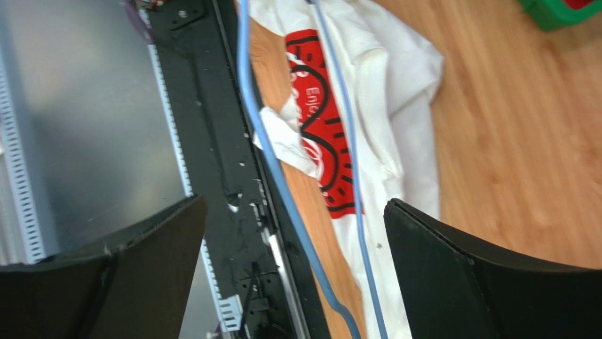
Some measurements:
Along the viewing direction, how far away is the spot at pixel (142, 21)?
approximately 20.2 inches
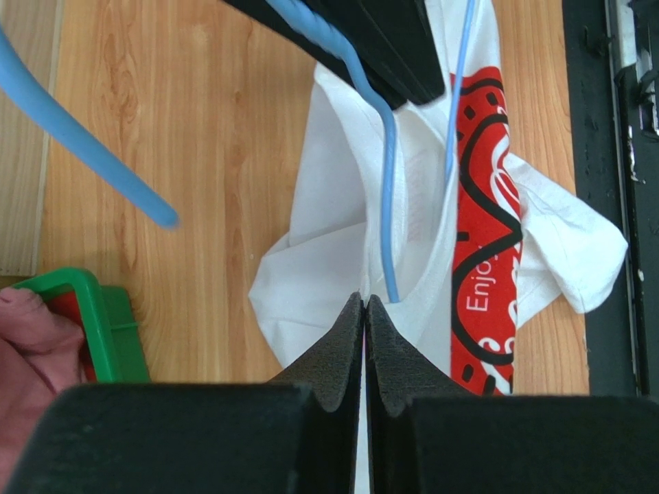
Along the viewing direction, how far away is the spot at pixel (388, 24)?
approximately 4.4 inches
